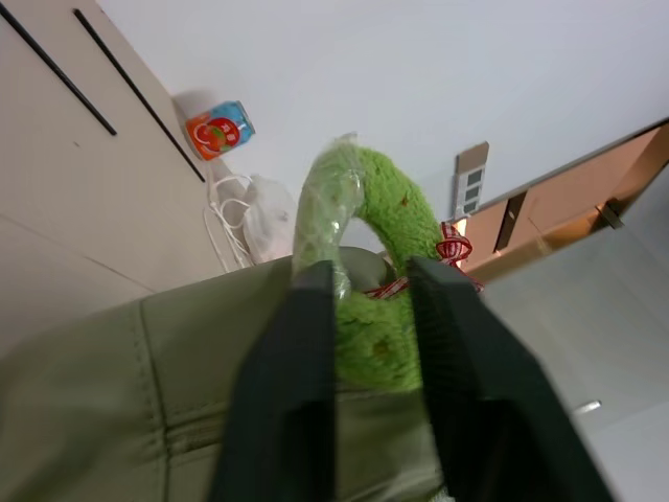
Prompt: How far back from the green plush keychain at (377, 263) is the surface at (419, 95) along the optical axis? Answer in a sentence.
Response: From the camera, the surface at (419, 95) is more distant than the green plush keychain at (377, 263) by 660 mm.

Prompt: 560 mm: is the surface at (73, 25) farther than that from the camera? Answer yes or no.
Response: no

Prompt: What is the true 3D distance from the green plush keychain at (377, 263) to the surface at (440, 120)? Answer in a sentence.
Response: Measured in 3D, the distance from the green plush keychain at (377, 263) to the surface at (440, 120) is 826 mm.

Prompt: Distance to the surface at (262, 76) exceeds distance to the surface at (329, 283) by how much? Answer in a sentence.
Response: In this image, the surface at (262, 76) is behind the surface at (329, 283) by roughly 541 mm.

